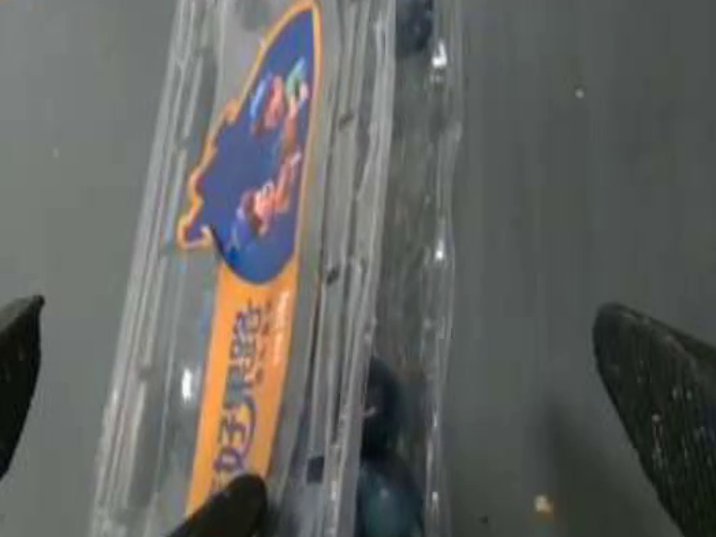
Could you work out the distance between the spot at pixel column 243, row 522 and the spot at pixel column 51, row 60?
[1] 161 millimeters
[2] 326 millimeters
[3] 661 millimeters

2

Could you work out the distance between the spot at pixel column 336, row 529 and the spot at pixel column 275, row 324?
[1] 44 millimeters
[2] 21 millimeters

1

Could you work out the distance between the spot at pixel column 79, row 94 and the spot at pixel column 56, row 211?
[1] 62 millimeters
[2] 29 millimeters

1

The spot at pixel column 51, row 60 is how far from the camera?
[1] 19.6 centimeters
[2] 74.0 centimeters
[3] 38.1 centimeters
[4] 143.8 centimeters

3

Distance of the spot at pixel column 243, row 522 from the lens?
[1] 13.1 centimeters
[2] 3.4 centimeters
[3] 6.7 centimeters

1

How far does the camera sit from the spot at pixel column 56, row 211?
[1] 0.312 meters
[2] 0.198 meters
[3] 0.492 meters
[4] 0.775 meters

1

